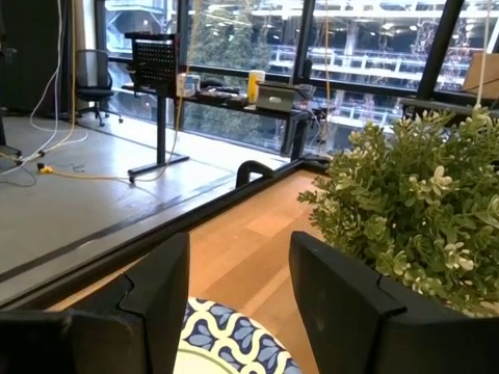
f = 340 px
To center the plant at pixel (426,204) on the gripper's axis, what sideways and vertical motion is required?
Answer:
Right: 143 mm; down: 35 mm
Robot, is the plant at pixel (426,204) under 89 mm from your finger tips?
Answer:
Nope
